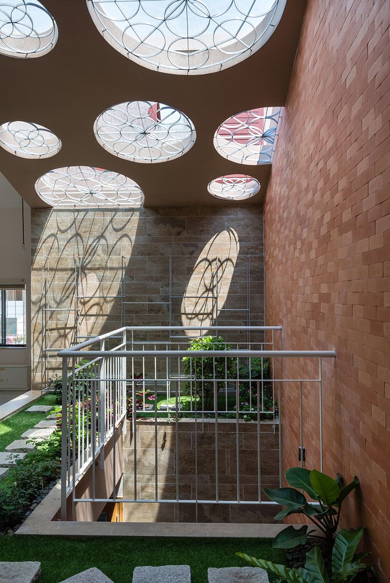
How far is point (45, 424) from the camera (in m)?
5.031
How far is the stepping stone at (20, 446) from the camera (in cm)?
427.3
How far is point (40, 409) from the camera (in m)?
5.840
